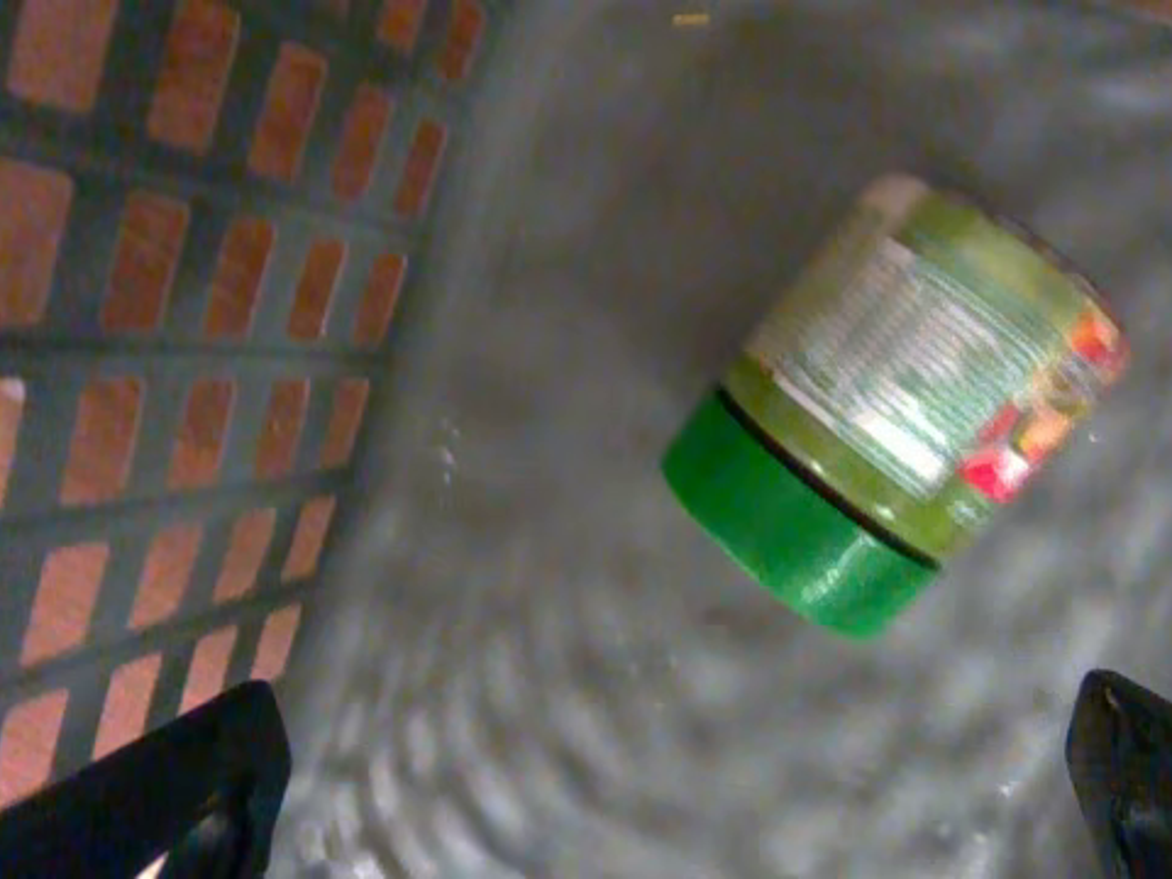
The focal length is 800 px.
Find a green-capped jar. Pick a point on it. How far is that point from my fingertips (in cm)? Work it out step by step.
Where the fingertips would meet: at (675, 721), depth ≈ 9.5 cm
Green-capped jar: at (929, 365), depth ≈ 14.8 cm
Ahead = object depth − fingertip depth = 14.8 − 9.5 = 5.3 cm
Right of the fingertips ≈ 4.7 cm
Down from the fingertips ≈ -4.8 cm
Straight-line distance = √(ahead² + right² + down²) = √(5.3² + 4.7² + (-4.8)²) = 8.6 cm
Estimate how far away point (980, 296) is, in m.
0.146
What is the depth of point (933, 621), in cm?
22.0
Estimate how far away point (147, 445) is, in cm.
16.4
